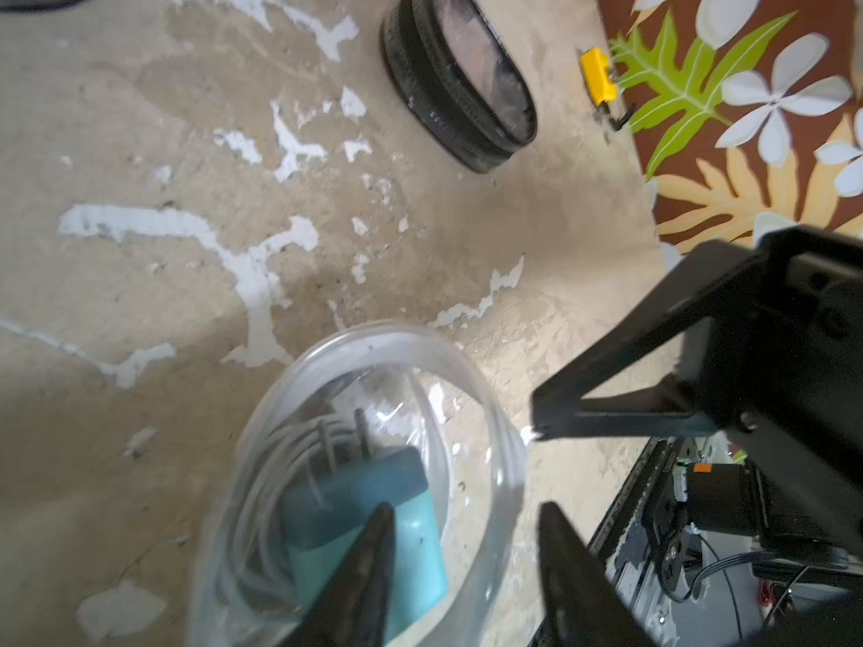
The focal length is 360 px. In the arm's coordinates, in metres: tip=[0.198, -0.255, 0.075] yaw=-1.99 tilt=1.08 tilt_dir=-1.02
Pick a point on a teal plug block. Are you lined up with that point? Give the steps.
Teal plug block: at (324, 533)
Where the gripper would land if it went straight down: (467, 524)
Offset right in the image ≈ -0.020 m
Offset up in the image ≈ -0.004 m
Image right, in the arm's axes = (cos(yaw), sin(yaw)) = (cos(-1.99), sin(-1.99)) = (-0.407, -0.913)
Image up, in the arm's axes = (-sin(yaw), cos(yaw)) = (0.913, -0.407)
Move = offset right × image right + offset up × image up = -0.020 × (-0.407, -0.913) + (-0.004) × (0.913, -0.407) = (0.004, 0.020) m
Target = tip + move = (0.198, -0.255) + (0.004, 0.020) = (0.202, -0.235) m
Length of the move = √(0.004² + 0.020²) = 0.02040 m
Lined up (within 0.02 m)? 0.02040 ≥ 0.02, so no
